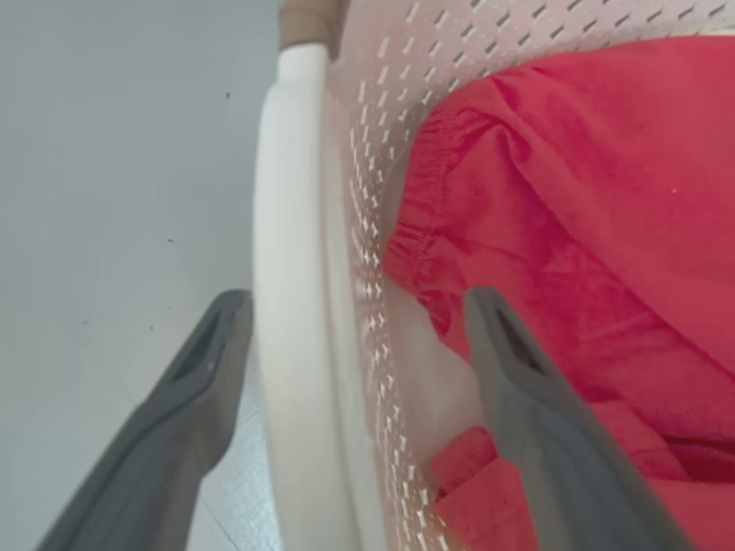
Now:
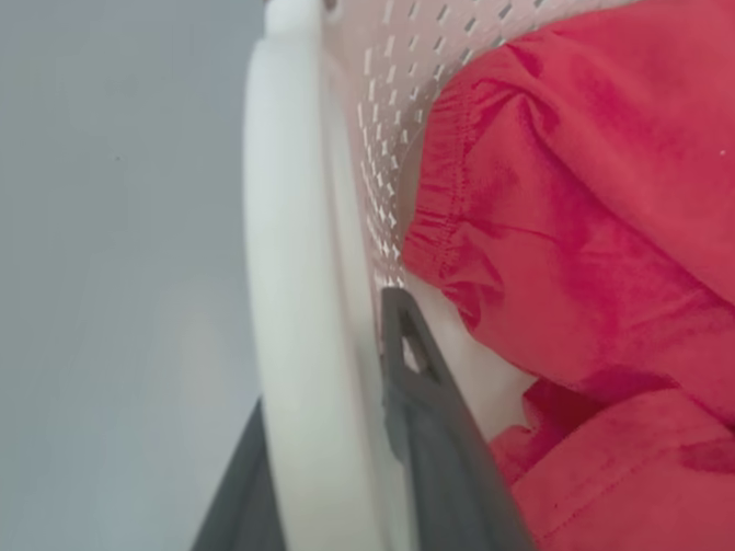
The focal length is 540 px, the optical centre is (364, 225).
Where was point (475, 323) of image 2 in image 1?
[445, 329]
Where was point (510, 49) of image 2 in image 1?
[493, 82]
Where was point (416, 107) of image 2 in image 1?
[404, 127]
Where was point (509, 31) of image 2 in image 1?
[494, 64]
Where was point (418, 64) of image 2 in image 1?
[407, 94]
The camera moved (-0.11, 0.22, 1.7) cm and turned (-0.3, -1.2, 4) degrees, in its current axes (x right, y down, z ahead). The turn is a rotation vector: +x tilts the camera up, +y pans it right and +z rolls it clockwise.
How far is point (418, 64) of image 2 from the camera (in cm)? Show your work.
Match in image 1: (407, 94)
Lens distortion: small
With the camera's turn undone = (407, 94) rotated by (0.3, 1.2, -4) degrees = (409, 88)
Shift in y = 88 − 64 = 24 px
Pixels from centre = 88 − 225 = -137 px
Depth = (focal length × move down − pixels from centre × move ahead) ÷ shift = (540 × 0.22 − (-137) × 1.7) ÷ 24 = (118.8 − (-232.9)) ÷ 24 = 351.7 ÷ 24 = 14.7 cm
